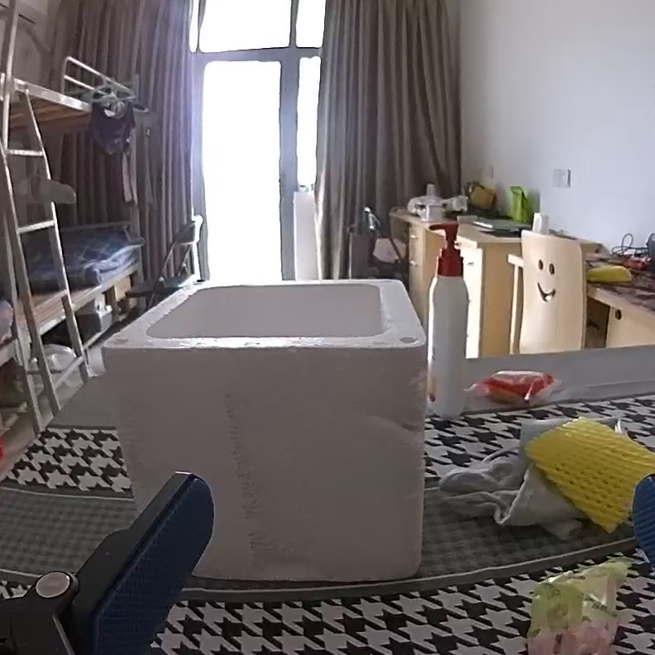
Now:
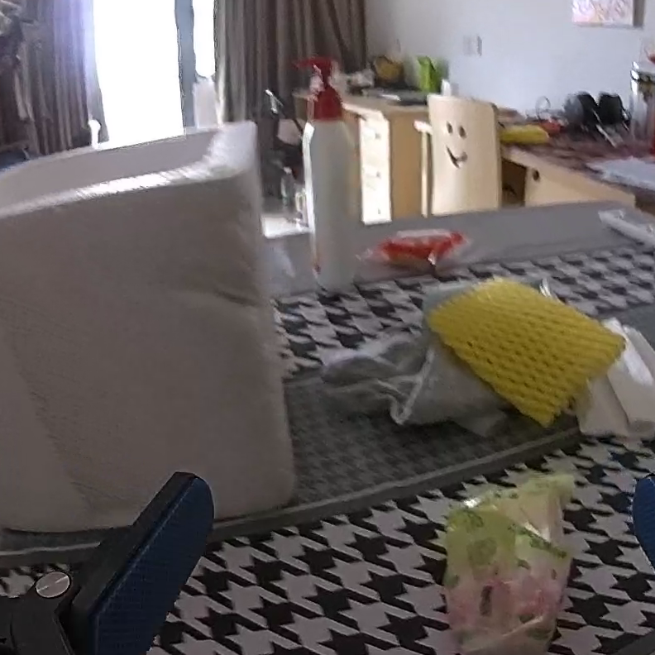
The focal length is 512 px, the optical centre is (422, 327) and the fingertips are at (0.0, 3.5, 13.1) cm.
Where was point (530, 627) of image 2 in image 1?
out of view
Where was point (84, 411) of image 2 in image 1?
[279, 491]
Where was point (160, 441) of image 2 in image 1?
[331, 519]
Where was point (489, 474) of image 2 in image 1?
[565, 565]
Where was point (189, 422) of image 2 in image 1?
[358, 507]
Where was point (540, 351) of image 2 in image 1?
[612, 476]
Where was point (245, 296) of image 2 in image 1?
[416, 426]
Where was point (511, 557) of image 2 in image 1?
[578, 615]
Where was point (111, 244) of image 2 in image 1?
[327, 380]
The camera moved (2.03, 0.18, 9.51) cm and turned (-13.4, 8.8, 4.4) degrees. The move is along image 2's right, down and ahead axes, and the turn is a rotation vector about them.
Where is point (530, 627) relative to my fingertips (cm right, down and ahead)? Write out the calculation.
Match in image 1: out of view, so can't triangulate
Estimated depth ≈ 15.7 cm
Right of the camera ≈ 3.9 cm
Down from the camera ≈ 10.7 cm
From the fingertips = (right, down, depth) - fingertips = (3.9, 10.7, 15.7) - (0.0, 3.5, 13.1) = (3.9, 7.2, 2.6) cm
Between the fingers? no
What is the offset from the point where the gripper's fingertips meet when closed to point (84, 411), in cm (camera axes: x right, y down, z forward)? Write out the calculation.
Match in image 1: (279, 491)
Lens distortion: too large to triangulate
Estimated depth ≈ 17.4 cm
Right of the camera ≈ -13.8 cm
Down from the camera ≈ 3.4 cm
From the fingertips = (right, down, depth) - fingertips = (-13.8, 3.4, 17.4) - (0.0, 3.5, 13.1) = (-13.8, -0.1, 4.3) cm
Between the fingers? no
